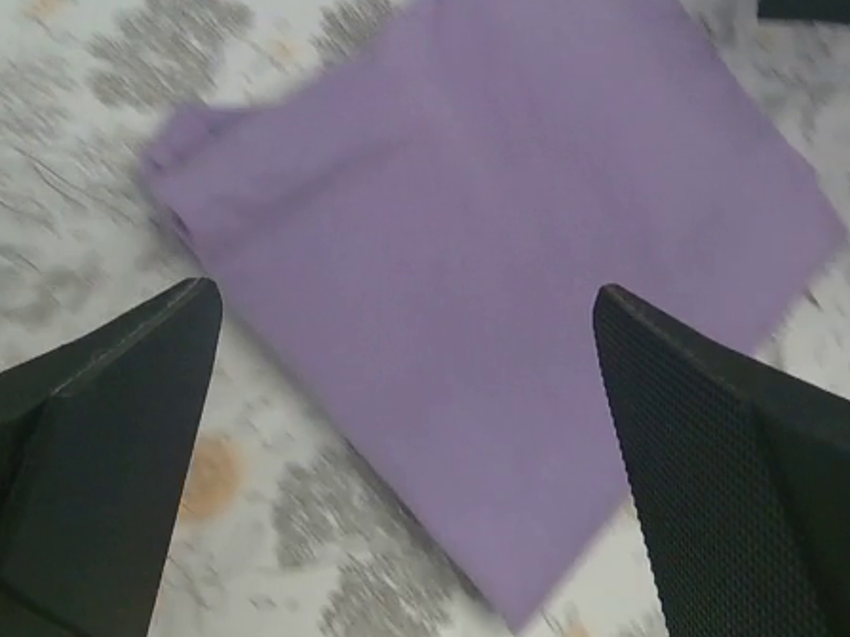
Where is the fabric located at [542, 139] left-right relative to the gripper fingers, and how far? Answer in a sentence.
The off-center distance of the fabric located at [542, 139] from the gripper centerline is 5.9 cm right.
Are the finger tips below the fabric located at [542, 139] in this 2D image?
Yes.
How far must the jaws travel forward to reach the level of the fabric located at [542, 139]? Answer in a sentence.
The forward distance from the fingertips along the tool axis to the fabric located at [542, 139] is 14.9 cm.
